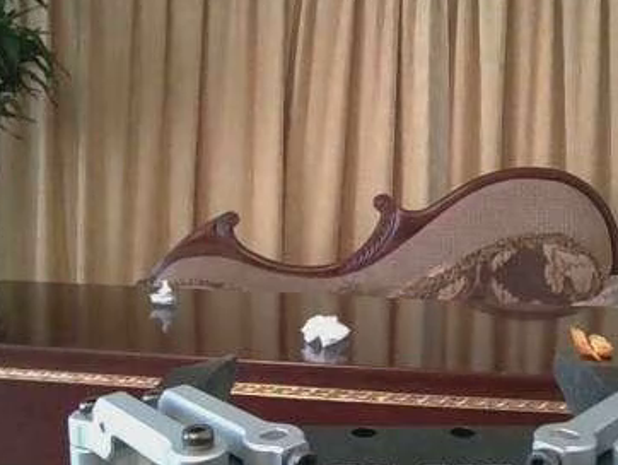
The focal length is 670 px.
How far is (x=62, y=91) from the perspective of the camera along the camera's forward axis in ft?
10.20

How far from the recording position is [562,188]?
2.21 metres

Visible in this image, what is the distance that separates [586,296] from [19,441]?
1605 mm

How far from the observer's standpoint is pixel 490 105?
278.5 centimetres

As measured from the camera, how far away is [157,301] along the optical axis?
108.1 cm

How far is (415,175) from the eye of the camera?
2.81 meters

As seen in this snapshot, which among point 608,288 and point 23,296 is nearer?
point 23,296

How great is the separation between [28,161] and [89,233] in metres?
0.44

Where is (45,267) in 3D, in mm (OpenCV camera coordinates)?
(-1192, 158, 3147)

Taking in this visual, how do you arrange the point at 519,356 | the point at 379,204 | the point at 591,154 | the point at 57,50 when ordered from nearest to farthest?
the point at 519,356 → the point at 379,204 → the point at 591,154 → the point at 57,50

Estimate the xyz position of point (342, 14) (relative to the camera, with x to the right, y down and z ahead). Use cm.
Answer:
(14.7, -94.3, 286.4)

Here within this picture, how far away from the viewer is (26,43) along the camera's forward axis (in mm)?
2511

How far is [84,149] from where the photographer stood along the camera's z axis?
3.10m

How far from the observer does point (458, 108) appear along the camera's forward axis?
2.83m

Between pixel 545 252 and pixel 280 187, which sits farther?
pixel 280 187

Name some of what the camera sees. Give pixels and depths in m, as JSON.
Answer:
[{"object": "wad", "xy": [325, 330], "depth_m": 0.832}]

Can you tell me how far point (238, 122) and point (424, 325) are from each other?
2.19 meters

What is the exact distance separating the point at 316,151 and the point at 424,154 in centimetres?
47.5
